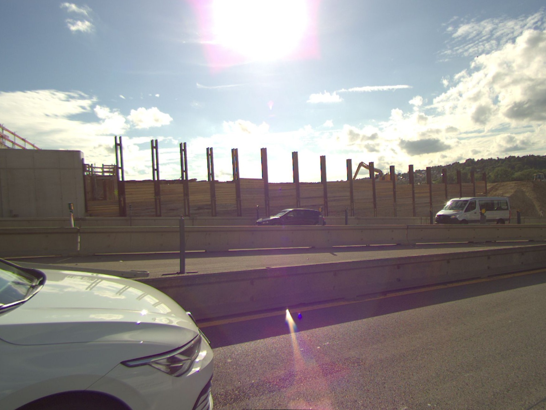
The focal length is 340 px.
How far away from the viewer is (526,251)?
8.59 meters

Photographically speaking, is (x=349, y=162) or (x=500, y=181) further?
(x=500, y=181)

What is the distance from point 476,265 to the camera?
297 inches

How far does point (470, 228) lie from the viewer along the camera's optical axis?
1522cm

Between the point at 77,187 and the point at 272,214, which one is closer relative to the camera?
the point at 77,187

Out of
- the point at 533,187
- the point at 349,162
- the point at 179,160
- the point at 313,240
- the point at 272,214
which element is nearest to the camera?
the point at 313,240

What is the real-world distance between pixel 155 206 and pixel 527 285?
20.8 m

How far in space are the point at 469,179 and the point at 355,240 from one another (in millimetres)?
37834

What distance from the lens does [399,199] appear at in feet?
117

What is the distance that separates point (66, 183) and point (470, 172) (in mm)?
44309

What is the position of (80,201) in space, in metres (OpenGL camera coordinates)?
(-11.95, 0.20, -21.19)

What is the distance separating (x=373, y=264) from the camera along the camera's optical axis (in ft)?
19.6

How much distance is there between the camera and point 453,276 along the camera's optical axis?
6975mm

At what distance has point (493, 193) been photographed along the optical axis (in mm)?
44380

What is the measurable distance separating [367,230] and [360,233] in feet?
1.13

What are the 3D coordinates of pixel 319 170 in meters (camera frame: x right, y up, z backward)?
(4.26, 2.96, -30.24)

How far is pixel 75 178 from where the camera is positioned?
69.2 ft

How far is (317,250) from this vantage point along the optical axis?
36.0ft

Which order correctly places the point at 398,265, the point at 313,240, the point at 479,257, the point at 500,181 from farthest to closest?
the point at 500,181 → the point at 313,240 → the point at 479,257 → the point at 398,265

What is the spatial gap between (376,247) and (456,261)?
195 inches

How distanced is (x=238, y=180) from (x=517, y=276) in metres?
20.5

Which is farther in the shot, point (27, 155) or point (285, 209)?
point (285, 209)

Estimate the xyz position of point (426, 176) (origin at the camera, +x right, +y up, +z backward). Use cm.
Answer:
(1764, 320, -3818)
